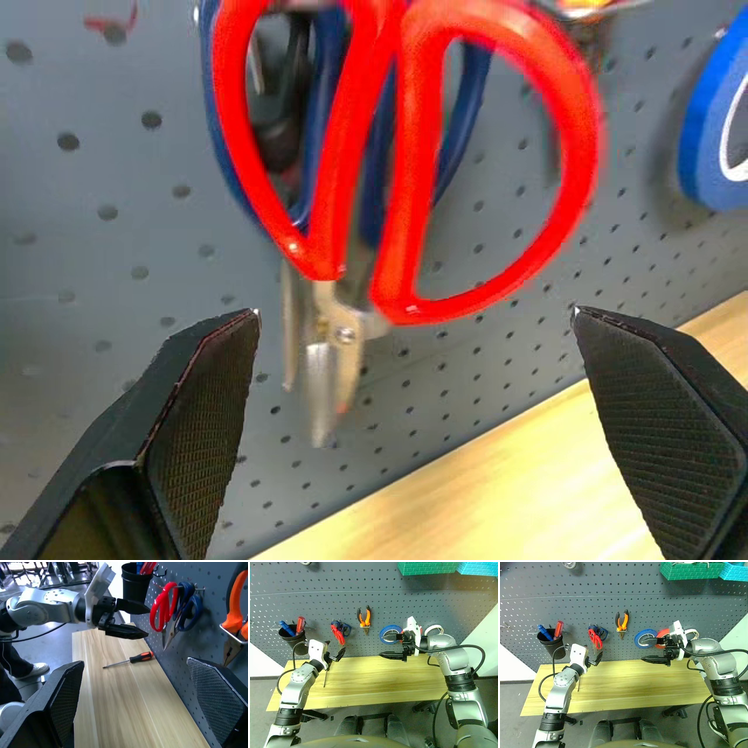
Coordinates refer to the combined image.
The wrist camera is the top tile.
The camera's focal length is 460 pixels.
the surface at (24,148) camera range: 5.3 inches
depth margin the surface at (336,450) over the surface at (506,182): 2.3 inches
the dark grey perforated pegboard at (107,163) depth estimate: 5.7 inches
